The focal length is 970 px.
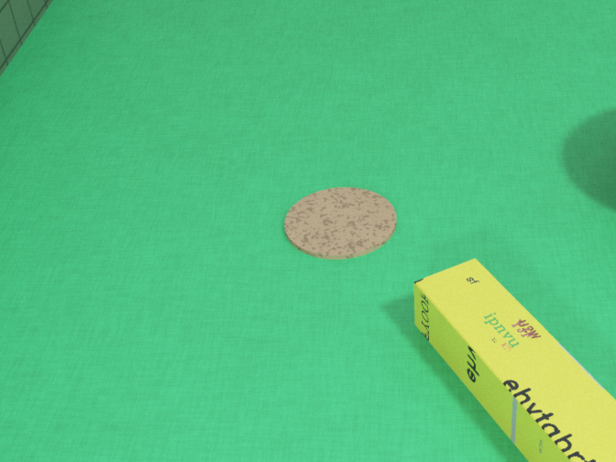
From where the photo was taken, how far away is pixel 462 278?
24.89 inches

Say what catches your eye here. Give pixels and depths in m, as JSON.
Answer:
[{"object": "coaster", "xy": [340, 223], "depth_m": 0.750}]

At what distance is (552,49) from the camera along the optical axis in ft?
3.101

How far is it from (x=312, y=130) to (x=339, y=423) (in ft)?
1.121

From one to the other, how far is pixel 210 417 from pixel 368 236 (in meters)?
0.199

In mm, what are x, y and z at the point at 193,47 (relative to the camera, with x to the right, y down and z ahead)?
(-119, -192, 1018)

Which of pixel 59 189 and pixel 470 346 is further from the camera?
pixel 59 189

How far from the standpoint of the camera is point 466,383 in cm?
60.9

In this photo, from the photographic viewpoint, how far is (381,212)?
2.481ft

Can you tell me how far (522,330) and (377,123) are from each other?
0.326 metres

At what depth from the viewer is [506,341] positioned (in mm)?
583

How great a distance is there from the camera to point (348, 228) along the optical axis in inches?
29.27

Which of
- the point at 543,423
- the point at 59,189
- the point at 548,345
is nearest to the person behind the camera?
the point at 543,423

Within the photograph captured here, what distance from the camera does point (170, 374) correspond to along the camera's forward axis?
0.644 m

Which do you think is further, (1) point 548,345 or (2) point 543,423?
(1) point 548,345

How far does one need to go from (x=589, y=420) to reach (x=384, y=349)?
15.6 centimetres

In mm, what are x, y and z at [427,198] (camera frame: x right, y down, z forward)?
(95, -26, 772)

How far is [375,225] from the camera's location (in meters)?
0.744
